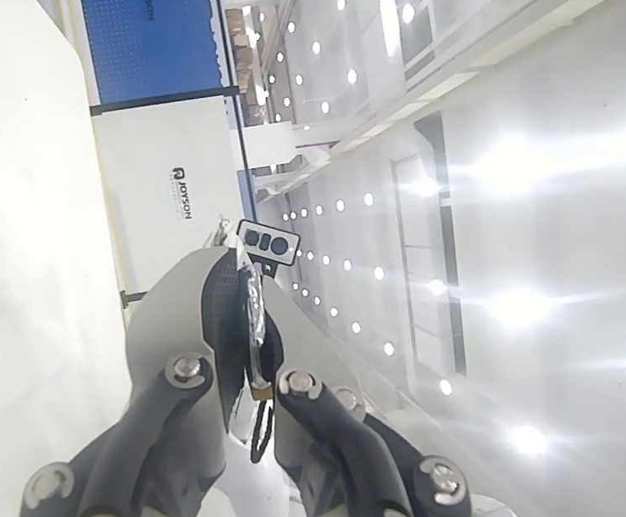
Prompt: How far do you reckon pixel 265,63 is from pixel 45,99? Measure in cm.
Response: About 970.4 centimeters apart.

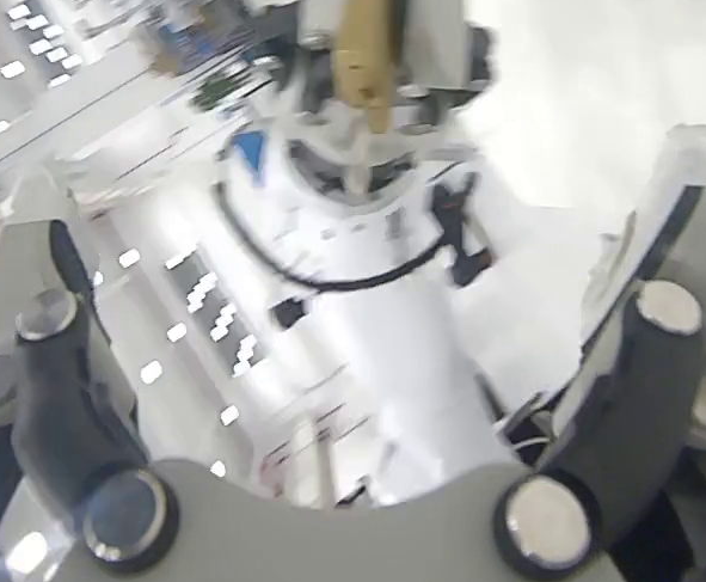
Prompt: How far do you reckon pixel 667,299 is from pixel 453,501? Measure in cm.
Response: About 4.5 centimeters apart.

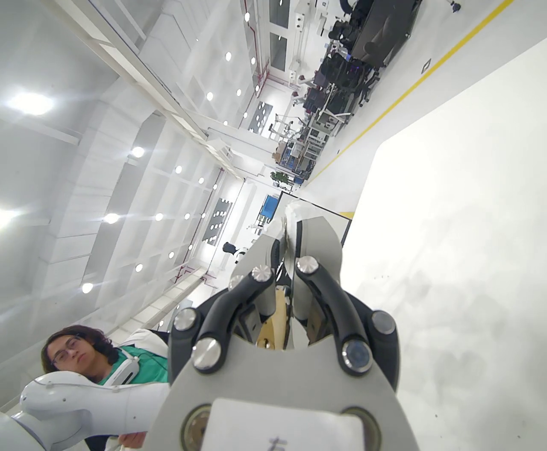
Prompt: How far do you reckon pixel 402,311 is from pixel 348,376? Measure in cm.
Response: About 30.4 centimeters apart.

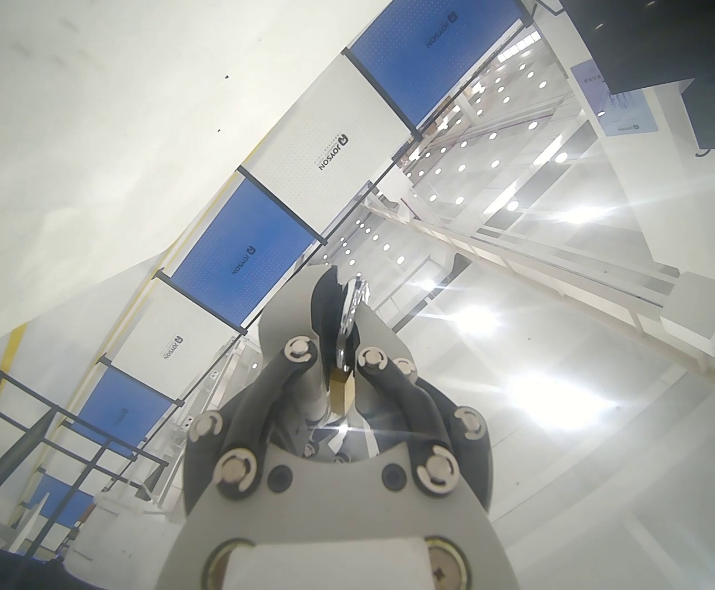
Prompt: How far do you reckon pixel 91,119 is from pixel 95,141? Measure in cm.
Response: About 1.8 centimeters apart.

